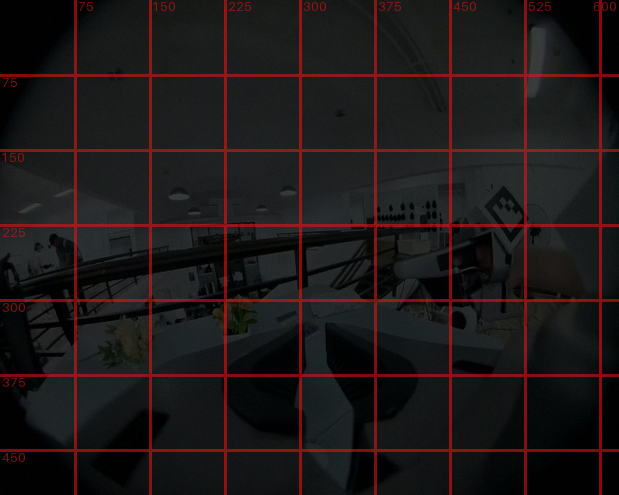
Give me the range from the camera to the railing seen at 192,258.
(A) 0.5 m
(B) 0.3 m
A

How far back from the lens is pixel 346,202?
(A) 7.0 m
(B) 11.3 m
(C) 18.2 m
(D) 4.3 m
D

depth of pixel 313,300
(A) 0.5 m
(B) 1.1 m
A

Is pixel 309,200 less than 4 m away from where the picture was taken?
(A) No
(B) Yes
A

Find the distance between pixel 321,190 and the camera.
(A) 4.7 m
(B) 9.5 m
A

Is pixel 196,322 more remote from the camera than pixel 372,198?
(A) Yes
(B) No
B

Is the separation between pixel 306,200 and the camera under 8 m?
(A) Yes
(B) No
A

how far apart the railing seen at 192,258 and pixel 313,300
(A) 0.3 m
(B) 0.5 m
B

